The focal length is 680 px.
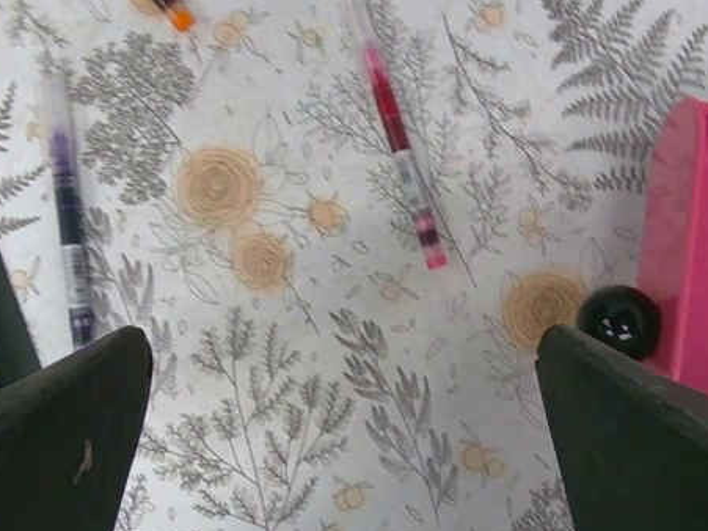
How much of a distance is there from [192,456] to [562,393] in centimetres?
23.0

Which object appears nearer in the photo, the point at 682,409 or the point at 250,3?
the point at 682,409

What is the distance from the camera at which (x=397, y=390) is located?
32.7 cm

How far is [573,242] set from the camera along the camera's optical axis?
1.108ft

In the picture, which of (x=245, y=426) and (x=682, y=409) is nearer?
(x=682, y=409)

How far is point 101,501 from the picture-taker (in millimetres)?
119

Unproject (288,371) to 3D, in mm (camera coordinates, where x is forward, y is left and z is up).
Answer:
(325, 32, -51)

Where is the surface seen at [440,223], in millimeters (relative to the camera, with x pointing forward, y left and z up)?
(335, -42, 21)

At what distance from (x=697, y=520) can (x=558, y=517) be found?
26.6 centimetres

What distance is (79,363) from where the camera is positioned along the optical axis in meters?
0.117

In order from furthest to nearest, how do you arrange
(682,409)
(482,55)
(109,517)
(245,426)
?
(482,55)
(245,426)
(109,517)
(682,409)

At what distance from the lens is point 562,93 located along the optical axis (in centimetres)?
34.3

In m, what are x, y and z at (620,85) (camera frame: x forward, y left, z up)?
(0.346, -0.136, 0.092)

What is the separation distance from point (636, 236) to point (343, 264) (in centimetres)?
14.8

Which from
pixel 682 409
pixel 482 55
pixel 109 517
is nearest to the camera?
pixel 682 409

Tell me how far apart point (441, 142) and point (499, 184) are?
0.036 meters

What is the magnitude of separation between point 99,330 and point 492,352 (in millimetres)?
189

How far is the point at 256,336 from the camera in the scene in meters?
0.326

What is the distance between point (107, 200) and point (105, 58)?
2.79 inches

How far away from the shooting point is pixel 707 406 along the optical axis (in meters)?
0.097

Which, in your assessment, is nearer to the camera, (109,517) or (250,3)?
(109,517)

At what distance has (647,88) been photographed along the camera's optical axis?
346 millimetres

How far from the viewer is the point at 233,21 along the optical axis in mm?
337
